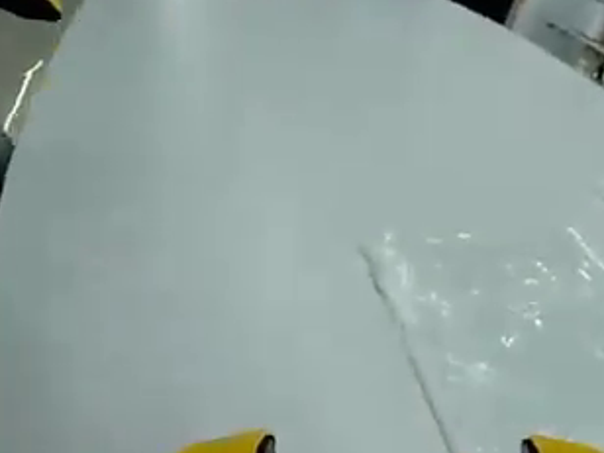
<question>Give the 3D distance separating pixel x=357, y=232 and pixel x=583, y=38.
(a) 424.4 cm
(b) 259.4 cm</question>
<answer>b</answer>
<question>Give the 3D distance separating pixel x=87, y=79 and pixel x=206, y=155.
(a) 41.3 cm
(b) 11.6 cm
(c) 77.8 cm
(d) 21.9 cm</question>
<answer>d</answer>
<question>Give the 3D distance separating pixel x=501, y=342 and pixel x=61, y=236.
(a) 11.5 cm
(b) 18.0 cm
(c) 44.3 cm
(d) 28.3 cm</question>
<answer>d</answer>
